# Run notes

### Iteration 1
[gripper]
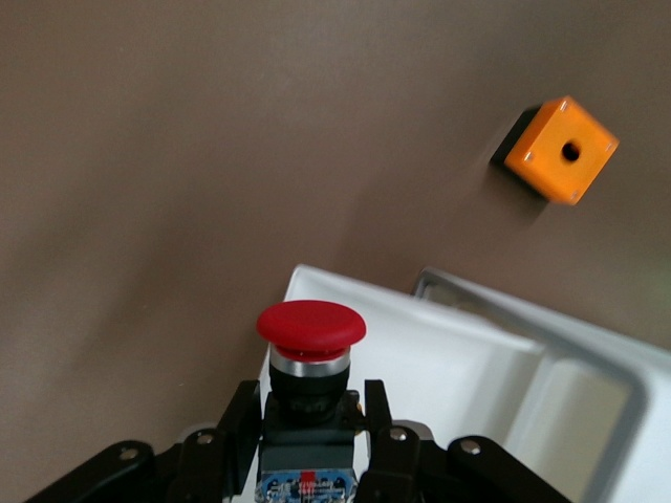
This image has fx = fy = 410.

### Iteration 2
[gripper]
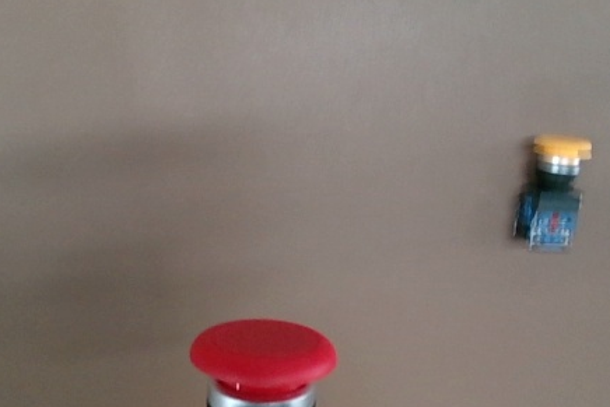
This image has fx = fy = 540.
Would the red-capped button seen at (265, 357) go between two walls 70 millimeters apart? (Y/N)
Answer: Y.
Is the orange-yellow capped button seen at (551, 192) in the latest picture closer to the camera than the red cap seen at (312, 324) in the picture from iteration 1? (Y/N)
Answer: N.
